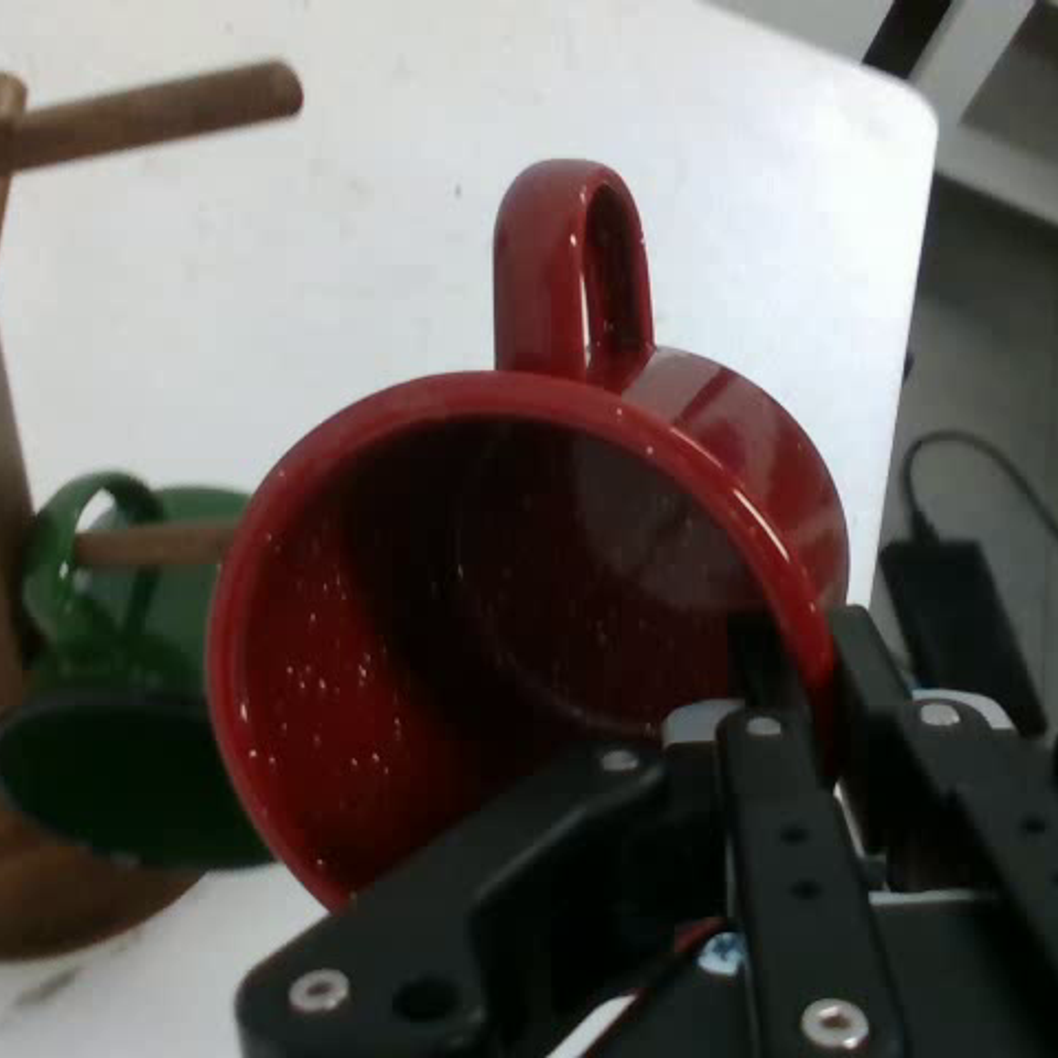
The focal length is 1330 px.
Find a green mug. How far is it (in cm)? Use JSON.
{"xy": [109, 754], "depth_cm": 33.2}
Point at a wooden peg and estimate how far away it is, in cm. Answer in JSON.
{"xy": [201, 104], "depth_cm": 20.6}
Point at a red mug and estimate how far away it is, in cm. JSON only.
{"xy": [494, 567], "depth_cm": 25.0}
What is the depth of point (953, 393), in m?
1.50
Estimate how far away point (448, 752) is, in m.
0.24
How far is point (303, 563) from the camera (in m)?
0.21
